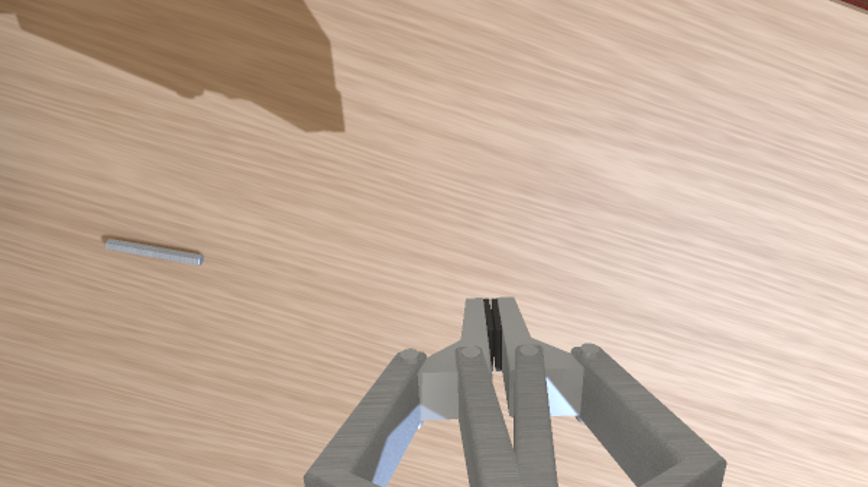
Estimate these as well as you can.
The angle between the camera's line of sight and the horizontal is 68 deg.
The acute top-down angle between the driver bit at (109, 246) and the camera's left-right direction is 10 deg.
